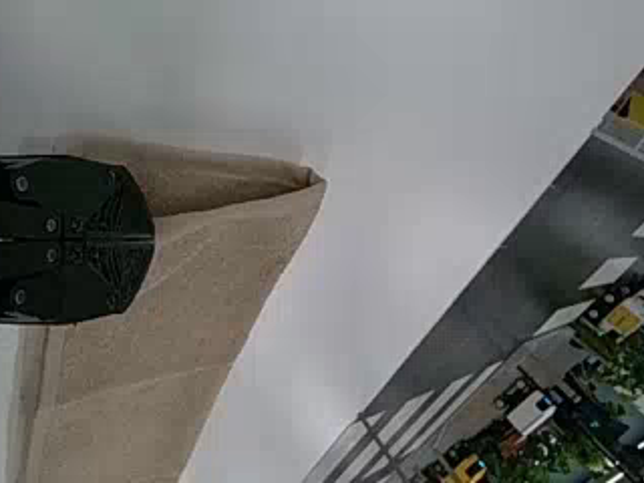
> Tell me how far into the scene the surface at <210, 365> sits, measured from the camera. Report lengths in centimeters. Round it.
That's 42 centimeters.
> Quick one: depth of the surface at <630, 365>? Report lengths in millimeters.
Around 7570 millimeters.
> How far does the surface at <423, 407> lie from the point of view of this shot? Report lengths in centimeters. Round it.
530 centimeters or so.
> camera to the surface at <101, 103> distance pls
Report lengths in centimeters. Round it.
22 centimeters, roughly.
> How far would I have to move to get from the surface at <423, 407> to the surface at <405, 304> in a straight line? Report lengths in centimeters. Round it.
Approximately 520 centimeters.
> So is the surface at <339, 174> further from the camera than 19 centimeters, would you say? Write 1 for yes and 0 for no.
1
